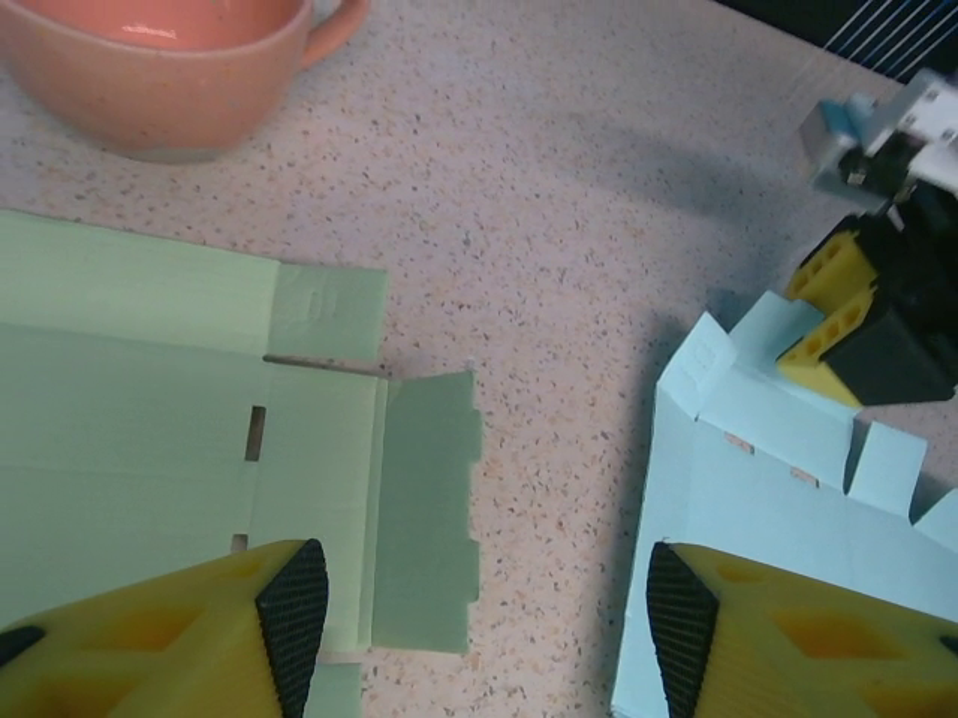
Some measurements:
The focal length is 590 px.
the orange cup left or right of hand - left
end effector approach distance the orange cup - 14.1 centimeters
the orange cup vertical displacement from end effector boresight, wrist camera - up by 6.8 centimeters
